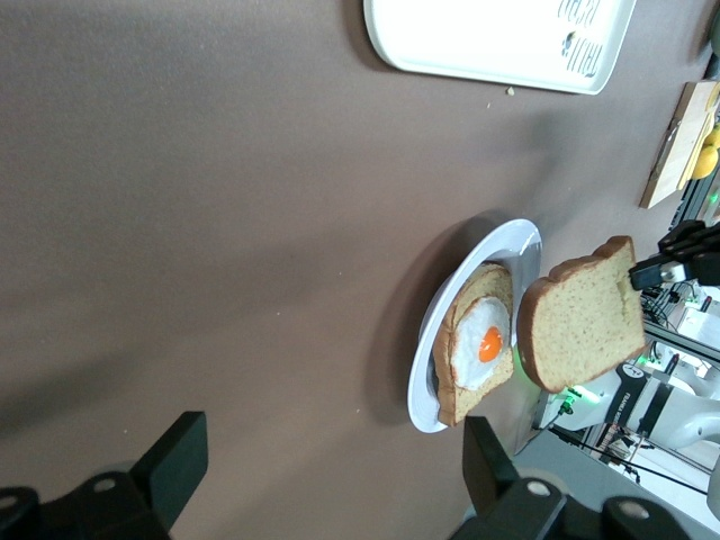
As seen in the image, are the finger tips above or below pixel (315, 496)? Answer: above
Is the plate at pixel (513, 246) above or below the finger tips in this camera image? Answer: above
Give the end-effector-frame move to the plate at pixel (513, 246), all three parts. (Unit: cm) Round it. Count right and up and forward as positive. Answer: +15, +7, +25
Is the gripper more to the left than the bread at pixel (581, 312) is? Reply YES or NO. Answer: YES
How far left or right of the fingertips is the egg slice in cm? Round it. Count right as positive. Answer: +12
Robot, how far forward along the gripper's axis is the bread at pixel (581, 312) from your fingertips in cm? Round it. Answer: 28
